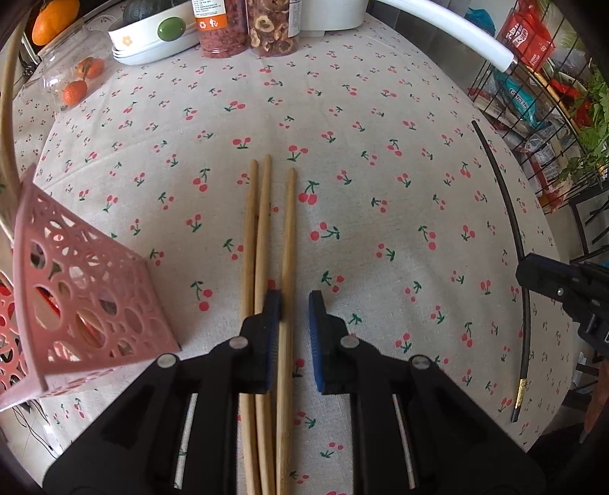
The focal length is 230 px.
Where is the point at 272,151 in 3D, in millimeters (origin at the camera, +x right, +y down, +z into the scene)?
(-15, -63, 158)

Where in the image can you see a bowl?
(152, 38)

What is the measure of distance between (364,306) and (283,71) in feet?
0.735

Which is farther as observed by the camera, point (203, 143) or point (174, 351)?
point (203, 143)

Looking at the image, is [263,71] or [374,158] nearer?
[374,158]

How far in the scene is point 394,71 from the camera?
0.678ft

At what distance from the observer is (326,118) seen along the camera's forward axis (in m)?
0.171

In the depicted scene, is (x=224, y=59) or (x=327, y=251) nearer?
(x=327, y=251)

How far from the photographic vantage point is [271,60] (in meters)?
0.198

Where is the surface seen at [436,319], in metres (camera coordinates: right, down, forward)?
(0.091, 0.051, 0.123)

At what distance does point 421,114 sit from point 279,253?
195 millimetres

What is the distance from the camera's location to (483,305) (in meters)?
0.125

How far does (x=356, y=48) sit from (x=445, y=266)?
280 millimetres

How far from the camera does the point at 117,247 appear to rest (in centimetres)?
10.1

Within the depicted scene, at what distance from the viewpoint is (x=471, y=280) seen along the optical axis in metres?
0.132

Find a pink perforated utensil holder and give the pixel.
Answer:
(76, 297)

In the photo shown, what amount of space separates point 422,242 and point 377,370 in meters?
0.106

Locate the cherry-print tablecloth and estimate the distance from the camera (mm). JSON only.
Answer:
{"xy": [380, 190], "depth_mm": 151}

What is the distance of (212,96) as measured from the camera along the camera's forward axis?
0.576 ft

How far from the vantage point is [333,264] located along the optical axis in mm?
134
